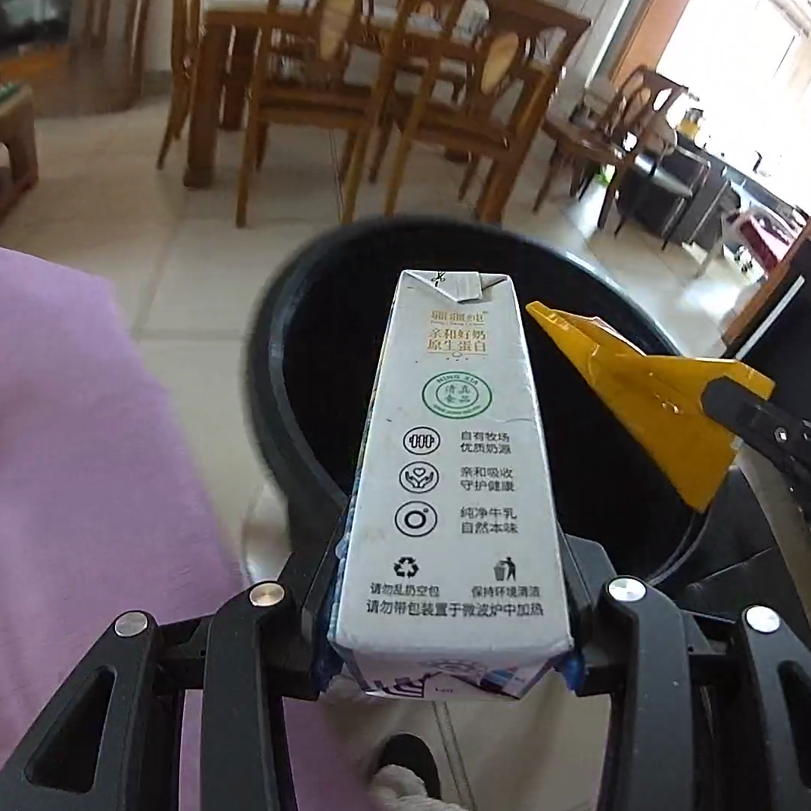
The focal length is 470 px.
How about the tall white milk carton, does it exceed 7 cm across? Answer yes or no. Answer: No
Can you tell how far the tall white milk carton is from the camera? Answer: Approximately 6.8 cm
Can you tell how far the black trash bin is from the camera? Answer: Approximately 22.0 cm
